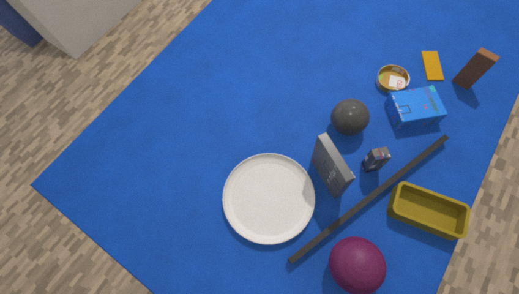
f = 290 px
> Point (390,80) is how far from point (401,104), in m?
0.07 metres.
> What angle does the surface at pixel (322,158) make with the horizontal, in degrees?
90°.
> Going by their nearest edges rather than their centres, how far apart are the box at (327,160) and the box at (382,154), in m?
0.05 metres.
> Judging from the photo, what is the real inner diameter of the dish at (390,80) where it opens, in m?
0.05 metres.
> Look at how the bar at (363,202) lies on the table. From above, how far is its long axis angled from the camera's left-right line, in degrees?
36°.
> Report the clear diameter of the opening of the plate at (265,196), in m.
0.13 metres.
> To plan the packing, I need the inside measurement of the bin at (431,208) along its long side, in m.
0.08 metres.
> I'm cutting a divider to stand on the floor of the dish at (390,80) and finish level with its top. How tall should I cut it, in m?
0.01 metres.
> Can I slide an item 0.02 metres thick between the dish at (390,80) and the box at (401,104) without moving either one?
No.
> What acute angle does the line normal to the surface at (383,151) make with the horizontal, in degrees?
90°.
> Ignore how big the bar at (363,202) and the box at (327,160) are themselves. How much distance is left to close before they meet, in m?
0.02 metres.
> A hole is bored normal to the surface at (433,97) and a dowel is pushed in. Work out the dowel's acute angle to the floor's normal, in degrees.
0°.
